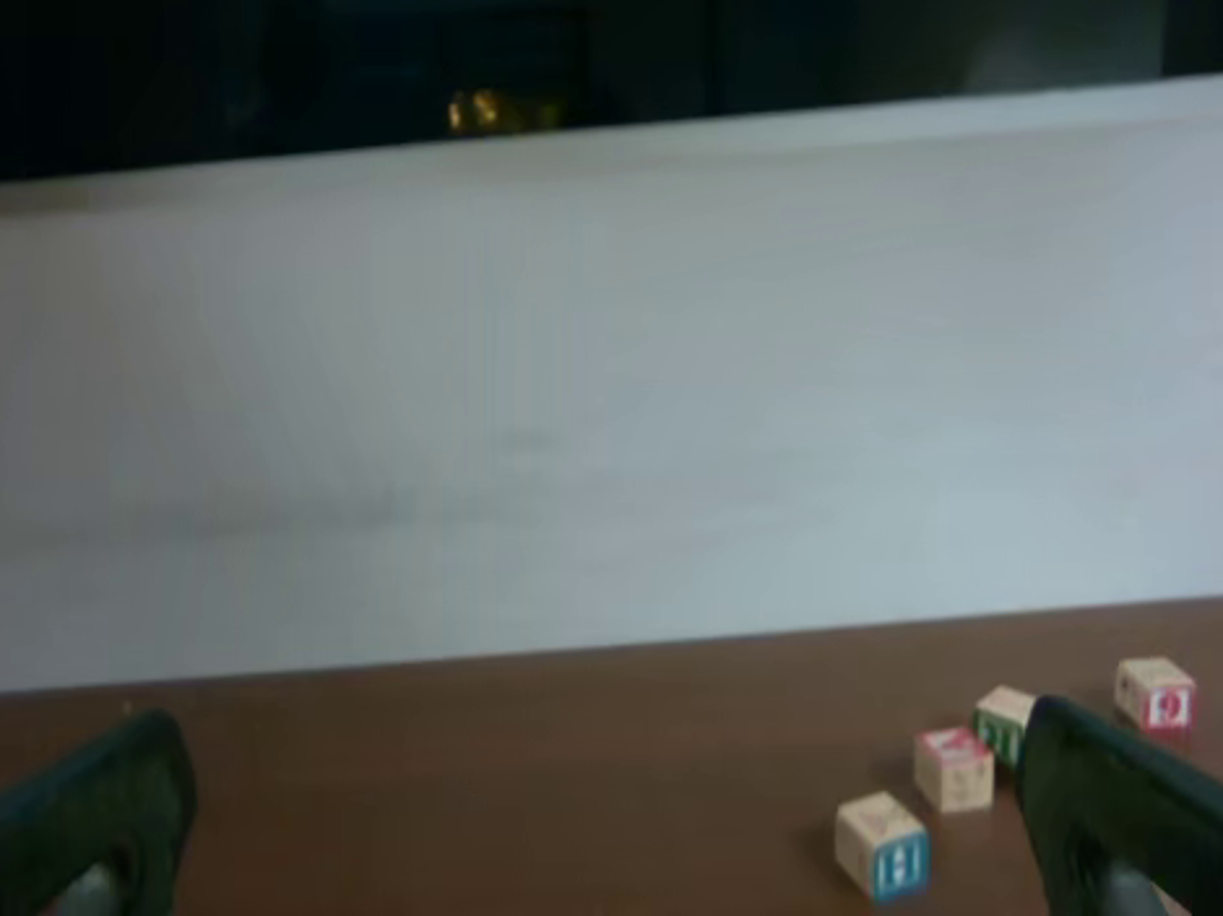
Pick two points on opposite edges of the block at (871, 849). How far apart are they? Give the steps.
Actual span ≈ 4.5 cm
Edges: (837, 861), (924, 832)
Span in the image = √((924 − 837)² + (861 − 832)²) = 92 px
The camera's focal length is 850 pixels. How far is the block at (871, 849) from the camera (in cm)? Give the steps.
Depth = focal length × actual span ÷ span in the image = 850 × 4.5 ÷ 92 = 41.6 cm
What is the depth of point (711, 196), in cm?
58.6
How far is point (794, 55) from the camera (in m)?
0.648
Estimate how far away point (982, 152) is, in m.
0.582
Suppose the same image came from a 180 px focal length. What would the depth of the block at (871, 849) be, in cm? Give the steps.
Depth = focal length × actual span ÷ span in the image = 180 × 4.5 ÷ 92 = 8.8 cm
